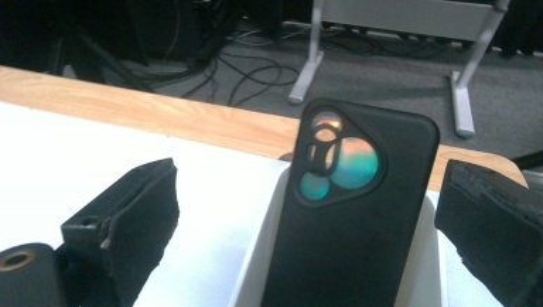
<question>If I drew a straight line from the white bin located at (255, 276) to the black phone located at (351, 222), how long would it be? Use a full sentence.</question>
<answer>As the crow flies, the white bin located at (255, 276) to the black phone located at (351, 222) is 0.06 m.</answer>
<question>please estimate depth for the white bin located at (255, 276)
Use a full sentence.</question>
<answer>The distance between the camera and the white bin located at (255, 276) comes out to 0.17 m.</answer>
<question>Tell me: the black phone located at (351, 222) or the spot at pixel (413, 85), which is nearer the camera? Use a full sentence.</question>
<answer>Checking the black phone located at (351, 222) against the spot at pixel (413, 85), the one with less depth is the black phone located at (351, 222).</answer>
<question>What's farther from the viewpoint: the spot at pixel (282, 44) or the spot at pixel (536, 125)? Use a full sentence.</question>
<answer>Between the spot at pixel (536, 125) and the spot at pixel (282, 44), the one that lies farther from the camera is the spot at pixel (282, 44).</answer>
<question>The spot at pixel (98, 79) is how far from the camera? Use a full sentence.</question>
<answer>The spot at pixel (98, 79) has a depth from the camera of 1.48 m.</answer>
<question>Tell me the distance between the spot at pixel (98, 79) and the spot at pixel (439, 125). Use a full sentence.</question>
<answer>The straight-line distance between the spot at pixel (98, 79) and the spot at pixel (439, 125) is 1.60 m.</answer>
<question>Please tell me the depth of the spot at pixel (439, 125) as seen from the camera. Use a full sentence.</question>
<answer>The z-distance from the camera to the spot at pixel (439, 125) is 1.37 m.</answer>
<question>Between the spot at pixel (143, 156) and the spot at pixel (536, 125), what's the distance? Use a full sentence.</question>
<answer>The distance separating the spot at pixel (143, 156) and the spot at pixel (536, 125) is roughly 1.69 m.</answer>
